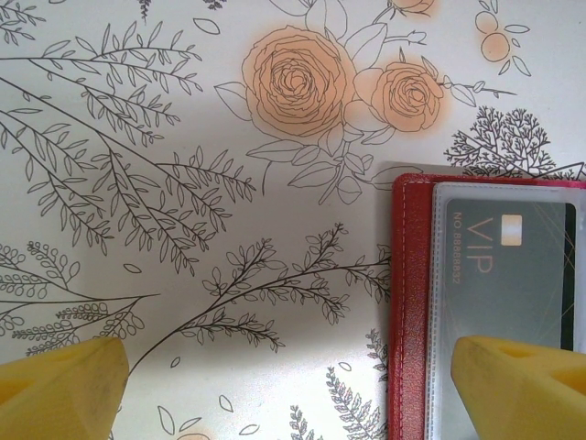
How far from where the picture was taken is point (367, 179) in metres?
0.129

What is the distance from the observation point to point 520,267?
5.01 inches

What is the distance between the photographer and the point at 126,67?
0.116m

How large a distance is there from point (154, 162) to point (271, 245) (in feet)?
0.155

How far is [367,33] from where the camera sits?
13.0 centimetres

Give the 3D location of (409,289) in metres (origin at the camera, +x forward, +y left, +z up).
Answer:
(0.123, -0.039, -0.024)

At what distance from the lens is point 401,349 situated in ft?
0.405

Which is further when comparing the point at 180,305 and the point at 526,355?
the point at 180,305

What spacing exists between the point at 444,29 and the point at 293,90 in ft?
0.211

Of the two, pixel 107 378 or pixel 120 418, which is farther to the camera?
pixel 120 418

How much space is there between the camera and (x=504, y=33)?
0.139 meters

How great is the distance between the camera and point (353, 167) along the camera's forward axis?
12.8 centimetres

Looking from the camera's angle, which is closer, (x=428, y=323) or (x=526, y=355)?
(x=526, y=355)

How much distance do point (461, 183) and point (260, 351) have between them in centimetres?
9.1

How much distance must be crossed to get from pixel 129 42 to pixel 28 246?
72 mm

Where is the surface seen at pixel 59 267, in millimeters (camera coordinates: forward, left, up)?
(111, 75, -15)

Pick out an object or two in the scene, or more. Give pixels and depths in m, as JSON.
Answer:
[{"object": "card", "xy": [504, 266], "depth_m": 0.126}]

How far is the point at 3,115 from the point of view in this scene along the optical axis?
0.109 metres
